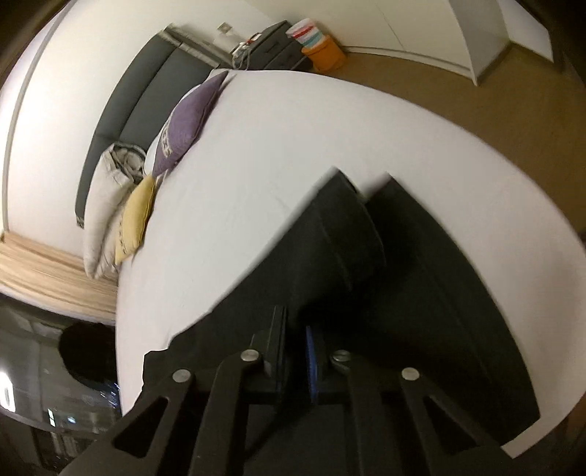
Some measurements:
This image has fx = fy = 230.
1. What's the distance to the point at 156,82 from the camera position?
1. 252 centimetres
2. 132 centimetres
2.
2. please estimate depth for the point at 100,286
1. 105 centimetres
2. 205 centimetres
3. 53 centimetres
2.
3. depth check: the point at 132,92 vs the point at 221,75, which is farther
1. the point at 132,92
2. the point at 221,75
1.
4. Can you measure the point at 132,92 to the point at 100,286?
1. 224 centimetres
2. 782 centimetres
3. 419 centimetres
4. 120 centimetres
1.
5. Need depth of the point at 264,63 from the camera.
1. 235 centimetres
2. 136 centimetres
2.
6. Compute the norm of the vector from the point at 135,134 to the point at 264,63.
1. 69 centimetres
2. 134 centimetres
2.
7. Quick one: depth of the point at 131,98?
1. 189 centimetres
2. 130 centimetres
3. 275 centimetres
2.
